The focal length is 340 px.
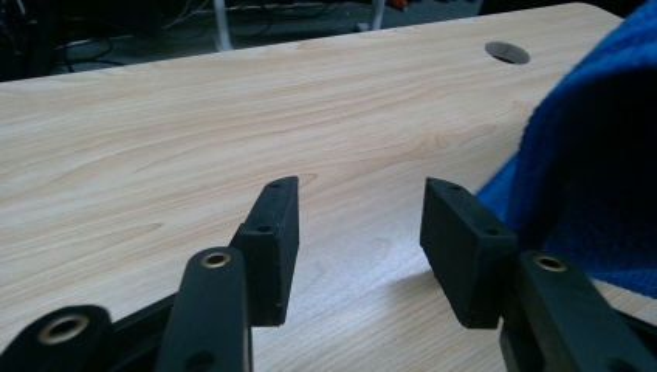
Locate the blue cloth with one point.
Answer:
(597, 155)

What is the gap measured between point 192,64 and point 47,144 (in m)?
0.131

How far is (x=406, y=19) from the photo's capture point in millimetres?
1931

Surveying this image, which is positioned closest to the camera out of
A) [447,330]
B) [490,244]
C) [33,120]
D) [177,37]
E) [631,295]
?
[490,244]

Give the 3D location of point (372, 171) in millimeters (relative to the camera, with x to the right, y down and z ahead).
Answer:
(30, -11, 235)

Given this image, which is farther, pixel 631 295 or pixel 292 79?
pixel 292 79

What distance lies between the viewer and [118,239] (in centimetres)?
18.4

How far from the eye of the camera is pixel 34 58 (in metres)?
1.146

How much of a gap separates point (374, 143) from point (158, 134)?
156mm

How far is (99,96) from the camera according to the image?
0.260m

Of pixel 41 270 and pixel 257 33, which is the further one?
pixel 257 33

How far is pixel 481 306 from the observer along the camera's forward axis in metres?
0.075

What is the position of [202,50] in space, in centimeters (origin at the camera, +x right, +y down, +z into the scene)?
(-56.3, -60.5, 148.9)

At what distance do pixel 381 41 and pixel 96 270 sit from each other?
326 mm

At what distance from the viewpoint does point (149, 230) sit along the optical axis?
18.9 cm

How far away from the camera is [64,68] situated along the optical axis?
1.304 m

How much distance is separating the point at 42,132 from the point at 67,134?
0.65 inches

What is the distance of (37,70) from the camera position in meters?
1.122
